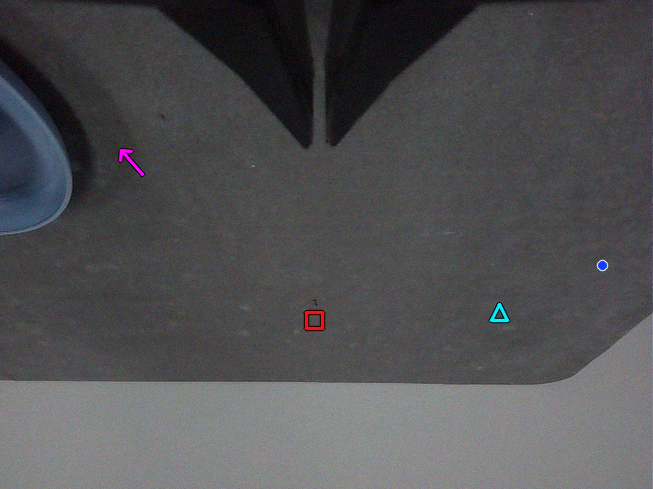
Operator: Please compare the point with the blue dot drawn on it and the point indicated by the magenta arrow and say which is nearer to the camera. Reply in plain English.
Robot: Of the point with the blue dot drawn on it and the point indicated by the magenta arrow, nearest the camera position is the point indicated by the magenta arrow.
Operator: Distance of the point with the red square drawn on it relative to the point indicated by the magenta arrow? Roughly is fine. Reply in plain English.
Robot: The actual distance between the point indicated by the magenta arrow and the point with the red square drawn on it is close to 29 centimetres.
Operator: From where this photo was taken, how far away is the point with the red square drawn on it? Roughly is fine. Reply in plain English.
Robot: The estimated depth of the point with the red square drawn on it from the camera is 52 centimetres.
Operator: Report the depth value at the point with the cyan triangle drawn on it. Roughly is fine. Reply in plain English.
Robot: The point with the cyan triangle drawn on it appears at a camera distance of 49 centimetres.
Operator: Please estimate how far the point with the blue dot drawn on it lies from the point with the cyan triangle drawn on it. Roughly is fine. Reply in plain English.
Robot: Taking depth into account, the point with the blue dot drawn on it and the point with the cyan triangle drawn on it are 12 centimetres apart.
